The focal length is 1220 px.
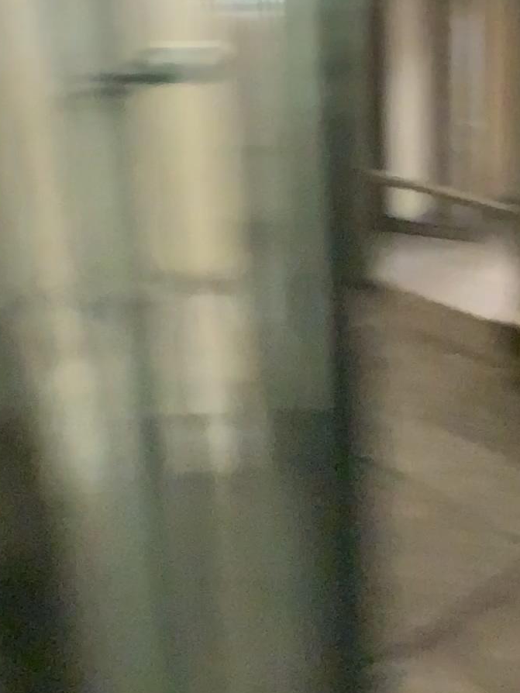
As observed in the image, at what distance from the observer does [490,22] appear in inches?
109

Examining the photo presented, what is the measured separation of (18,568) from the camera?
2439 mm

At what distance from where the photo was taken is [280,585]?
2.39 meters

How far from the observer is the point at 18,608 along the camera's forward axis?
232 cm

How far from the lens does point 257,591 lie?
2.35 meters

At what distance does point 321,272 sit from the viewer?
9.91 feet

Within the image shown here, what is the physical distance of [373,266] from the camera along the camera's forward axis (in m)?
3.35

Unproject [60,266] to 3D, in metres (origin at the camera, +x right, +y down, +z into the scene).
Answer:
(-0.07, -0.03, 0.44)

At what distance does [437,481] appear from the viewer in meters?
2.57

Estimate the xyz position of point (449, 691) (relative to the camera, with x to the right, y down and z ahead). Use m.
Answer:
(0.30, 0.54, 2.03)

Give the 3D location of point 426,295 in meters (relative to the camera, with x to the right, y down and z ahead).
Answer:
(0.43, -0.14, 3.22)

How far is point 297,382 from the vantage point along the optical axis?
9.43ft
